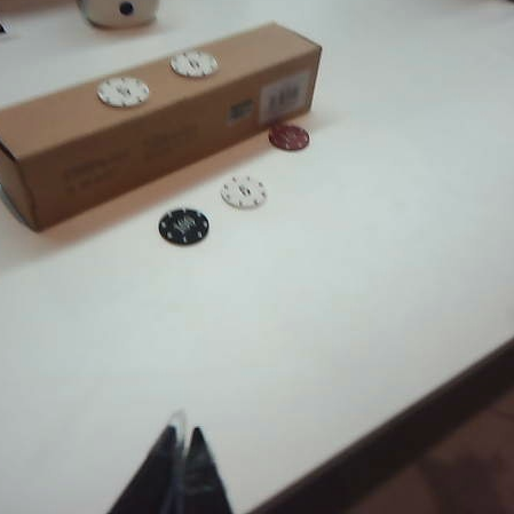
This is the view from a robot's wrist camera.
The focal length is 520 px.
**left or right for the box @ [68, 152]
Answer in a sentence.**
Aligning the TCP with the box requires a shift to the left.

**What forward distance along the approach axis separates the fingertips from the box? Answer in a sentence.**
In the gripper's forward direction, the gap from the tips to the box measures 28.0 centimetres.

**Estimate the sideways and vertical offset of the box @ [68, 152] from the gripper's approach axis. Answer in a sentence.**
Aligning the claw with the box @ [68, 152] in the tool frame takes 10.7 centimetres left and 4.3 centimetres down.

